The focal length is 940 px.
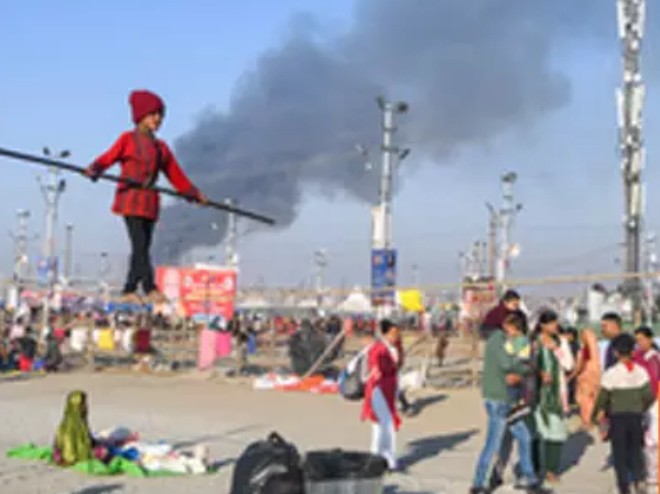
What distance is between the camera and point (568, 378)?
40.0 ft

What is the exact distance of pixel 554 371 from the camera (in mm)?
10317

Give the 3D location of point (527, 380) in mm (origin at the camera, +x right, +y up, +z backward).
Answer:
(2010, -1356, -9626)

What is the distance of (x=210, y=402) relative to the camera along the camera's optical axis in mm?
19587

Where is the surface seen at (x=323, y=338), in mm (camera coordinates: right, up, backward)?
(-168, -2257, -23369)

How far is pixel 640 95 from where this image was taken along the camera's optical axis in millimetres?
29030

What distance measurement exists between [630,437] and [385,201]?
24880 mm

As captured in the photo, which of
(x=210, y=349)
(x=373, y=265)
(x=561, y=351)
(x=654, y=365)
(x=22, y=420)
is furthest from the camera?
(x=373, y=265)

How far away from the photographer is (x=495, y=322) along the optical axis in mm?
12359

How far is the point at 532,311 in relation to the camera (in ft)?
80.6

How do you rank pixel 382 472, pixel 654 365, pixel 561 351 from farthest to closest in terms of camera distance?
pixel 561 351 → pixel 654 365 → pixel 382 472

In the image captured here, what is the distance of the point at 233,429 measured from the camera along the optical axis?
15.4 meters

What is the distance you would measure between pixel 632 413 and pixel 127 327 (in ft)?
74.8

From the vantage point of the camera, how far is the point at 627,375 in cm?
929

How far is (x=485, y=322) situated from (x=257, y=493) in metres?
5.53

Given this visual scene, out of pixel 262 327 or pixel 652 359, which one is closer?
pixel 652 359

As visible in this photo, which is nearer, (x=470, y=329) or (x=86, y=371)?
(x=470, y=329)

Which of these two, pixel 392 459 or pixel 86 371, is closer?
pixel 392 459

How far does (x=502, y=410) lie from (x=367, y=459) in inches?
77.0

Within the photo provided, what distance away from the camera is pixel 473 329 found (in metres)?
19.7

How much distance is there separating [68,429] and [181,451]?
5.43 ft

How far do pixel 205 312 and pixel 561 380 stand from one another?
1629cm

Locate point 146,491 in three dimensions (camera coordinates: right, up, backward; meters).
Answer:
(-1.87, -2.48, -9.62)
